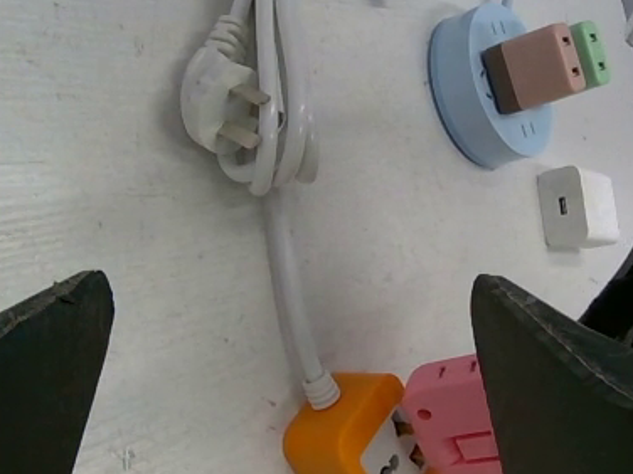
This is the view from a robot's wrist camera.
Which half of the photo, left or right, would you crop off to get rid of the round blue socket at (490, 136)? right
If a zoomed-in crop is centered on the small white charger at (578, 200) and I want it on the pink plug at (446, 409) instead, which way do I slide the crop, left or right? left
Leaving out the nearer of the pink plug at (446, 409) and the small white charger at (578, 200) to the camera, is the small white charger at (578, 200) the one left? yes
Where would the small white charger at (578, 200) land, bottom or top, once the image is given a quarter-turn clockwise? bottom
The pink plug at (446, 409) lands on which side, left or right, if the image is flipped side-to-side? left
